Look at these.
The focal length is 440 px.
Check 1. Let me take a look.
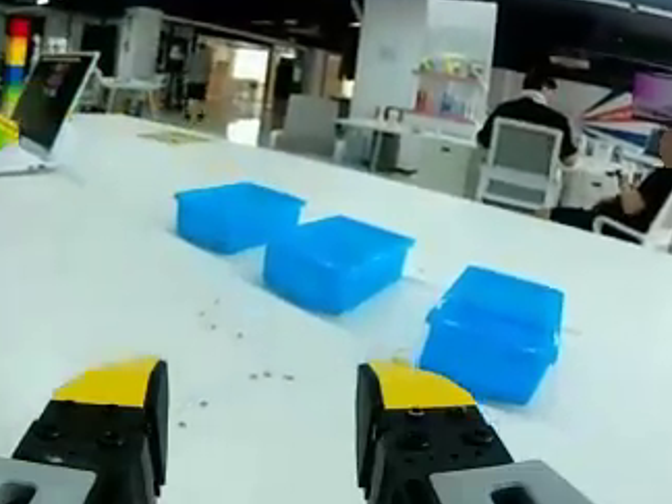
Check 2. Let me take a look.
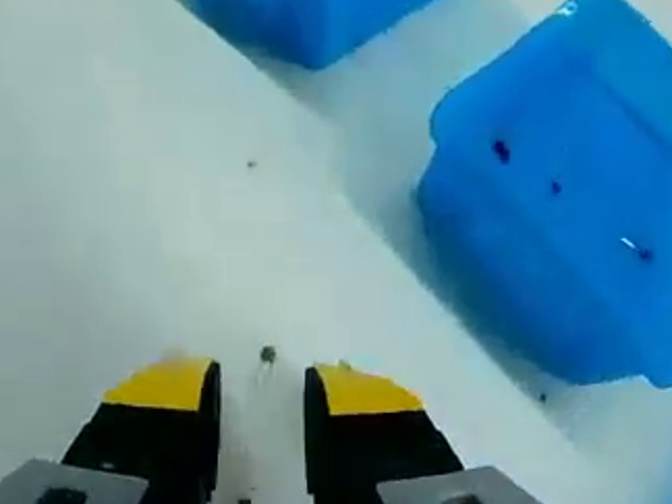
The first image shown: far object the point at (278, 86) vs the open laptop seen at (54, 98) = point at (278, 86)
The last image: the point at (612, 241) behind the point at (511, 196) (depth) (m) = 0.06
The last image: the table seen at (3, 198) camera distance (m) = 0.14
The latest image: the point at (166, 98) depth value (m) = 0.17
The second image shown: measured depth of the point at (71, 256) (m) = 0.14
